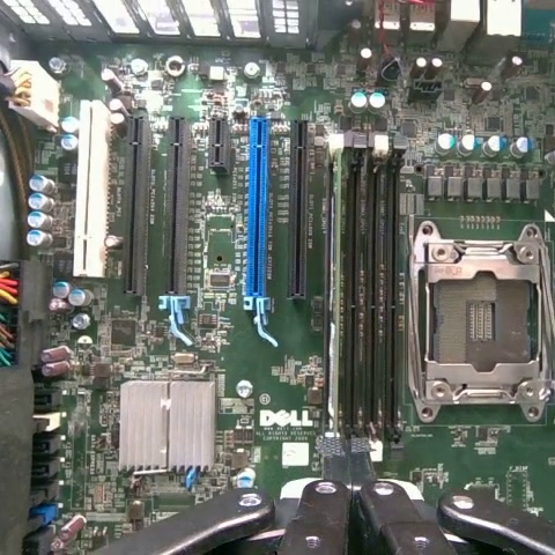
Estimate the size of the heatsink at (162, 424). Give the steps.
True size ~ 4.4 cm
Edges: (121, 424), (214, 426)
Apparent size = sqrt((214 - 121)**2 + (426 - 424)**2) = 93 px
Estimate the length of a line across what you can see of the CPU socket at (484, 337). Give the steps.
True size ~ 8.4 cm
Edges: (484, 241), (484, 404)
Apparent size = 404 - 241 = 163 px
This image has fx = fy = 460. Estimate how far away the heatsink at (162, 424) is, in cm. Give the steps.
Depth = focal length * true size / apparent size = 460 * 4.4 / 93 = 21.8 cm
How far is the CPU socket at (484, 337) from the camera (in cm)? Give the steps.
Depth = focal length * true size / apparent size = 460 * 8.4 / 163 = 23.7 cm
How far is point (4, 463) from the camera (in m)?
0.18
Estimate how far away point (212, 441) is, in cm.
22.5
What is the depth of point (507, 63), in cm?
24.2
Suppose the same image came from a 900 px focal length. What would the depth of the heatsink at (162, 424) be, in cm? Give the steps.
Depth = focal length * true size / apparent size = 900 * 4.4 / 93 = 42.6 cm
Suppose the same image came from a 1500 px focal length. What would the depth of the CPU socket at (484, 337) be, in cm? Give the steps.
Depth = focal length * true size / apparent size = 1500 * 8.4 / 163 = 77.3 cm
